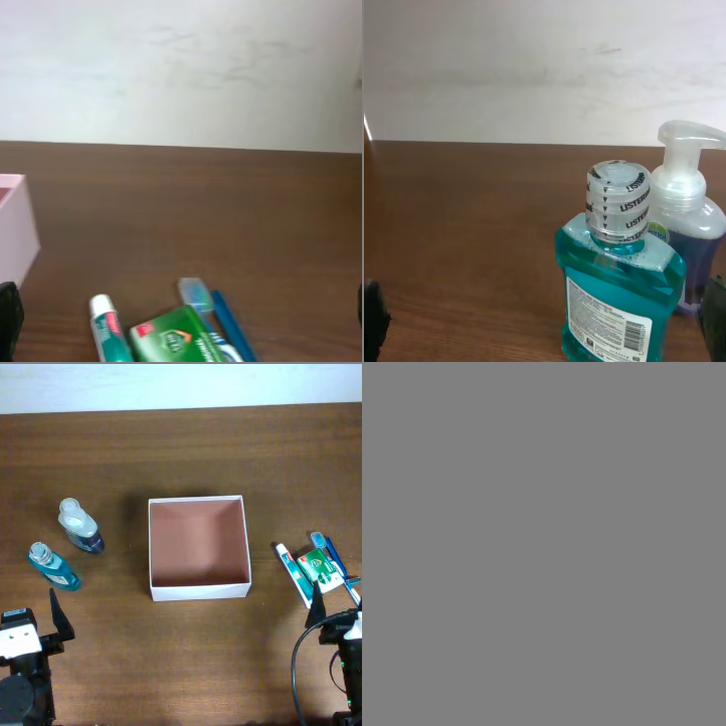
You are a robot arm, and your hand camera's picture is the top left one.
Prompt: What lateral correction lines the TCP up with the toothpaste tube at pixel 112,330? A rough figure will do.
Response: Left 5 cm

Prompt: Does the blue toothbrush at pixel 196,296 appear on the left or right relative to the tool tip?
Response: Right

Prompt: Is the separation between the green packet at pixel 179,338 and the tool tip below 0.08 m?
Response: Nope

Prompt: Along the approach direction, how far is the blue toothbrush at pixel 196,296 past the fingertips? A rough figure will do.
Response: ~16 cm

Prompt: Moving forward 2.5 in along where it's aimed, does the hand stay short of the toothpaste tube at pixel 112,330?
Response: Yep

